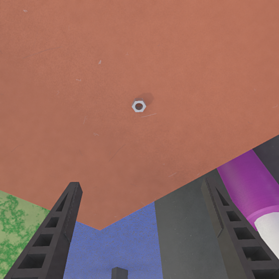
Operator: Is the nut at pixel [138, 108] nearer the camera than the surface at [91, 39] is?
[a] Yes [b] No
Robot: [b] No
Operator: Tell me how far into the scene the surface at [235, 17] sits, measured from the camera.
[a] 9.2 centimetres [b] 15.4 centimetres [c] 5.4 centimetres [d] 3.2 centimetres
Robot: [b] 15.4 centimetres
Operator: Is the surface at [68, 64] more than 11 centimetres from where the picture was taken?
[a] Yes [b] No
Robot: [a] Yes
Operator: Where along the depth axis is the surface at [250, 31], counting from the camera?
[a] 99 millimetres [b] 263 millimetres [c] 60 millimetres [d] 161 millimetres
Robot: [d] 161 millimetres
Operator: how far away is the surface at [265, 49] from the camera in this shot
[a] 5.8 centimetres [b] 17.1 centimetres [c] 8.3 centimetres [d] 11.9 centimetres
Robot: [b] 17.1 centimetres
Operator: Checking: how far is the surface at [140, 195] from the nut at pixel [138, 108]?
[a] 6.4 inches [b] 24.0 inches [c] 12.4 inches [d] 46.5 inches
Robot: [a] 6.4 inches
